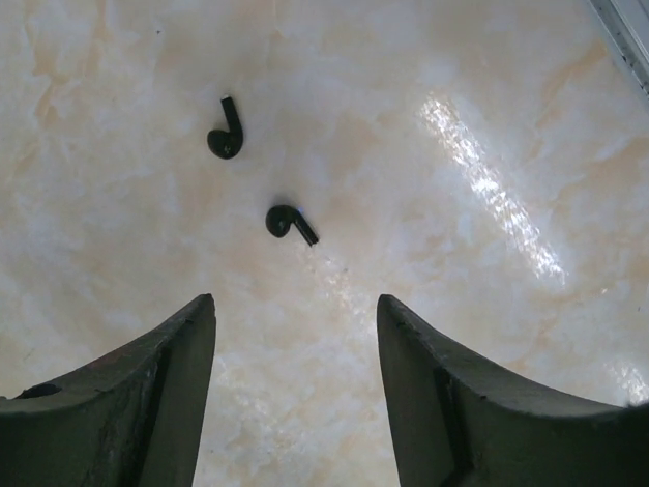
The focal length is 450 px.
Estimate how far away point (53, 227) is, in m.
0.263
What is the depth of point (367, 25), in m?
0.216
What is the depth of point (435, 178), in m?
0.233
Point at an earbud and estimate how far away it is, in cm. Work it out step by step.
Location: (282, 217)
Endpoints: (266, 216), (312, 229)
Span in pixels = sqrt((312 - 266)**2 + (229 - 216)**2) = 48 px
Real span ~ 2.6 cm
Distance from the camera = focal length * real span / span in pixels = 450 * 2.6 / 48 = 24.4 cm
